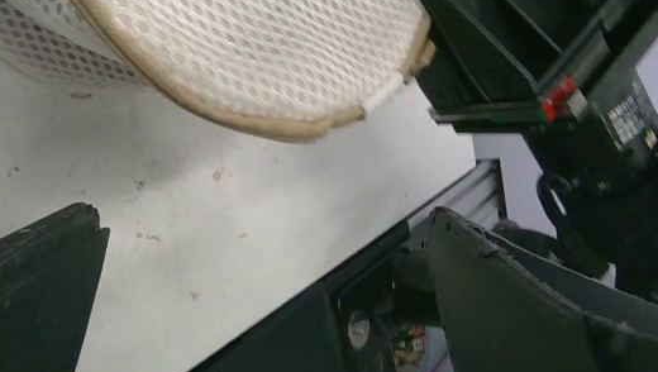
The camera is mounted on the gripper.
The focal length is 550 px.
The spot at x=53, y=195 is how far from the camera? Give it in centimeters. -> The depth is 23.5 cm.
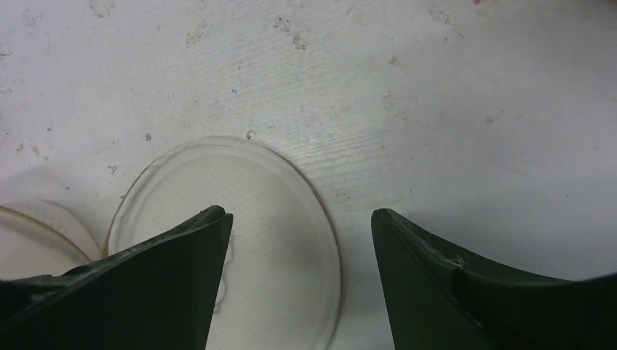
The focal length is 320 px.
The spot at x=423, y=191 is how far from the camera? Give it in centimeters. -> The depth is 17.1 cm.
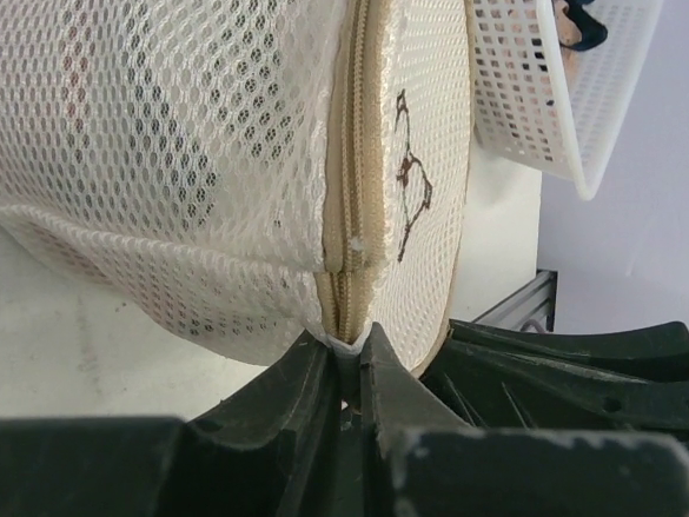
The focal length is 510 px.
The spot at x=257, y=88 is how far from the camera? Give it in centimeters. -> The depth is 13.0 cm.
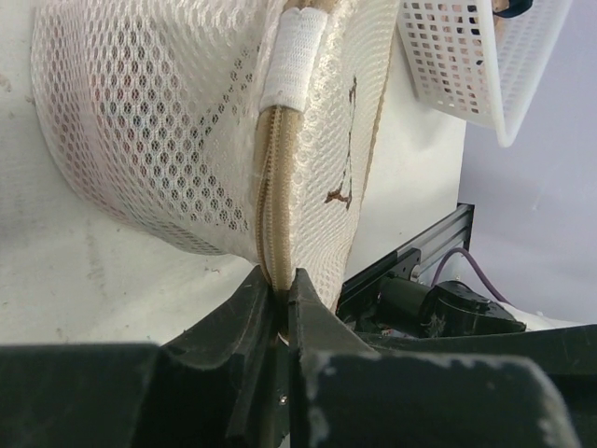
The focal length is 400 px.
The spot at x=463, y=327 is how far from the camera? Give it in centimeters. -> The depth is 39.0 cm.
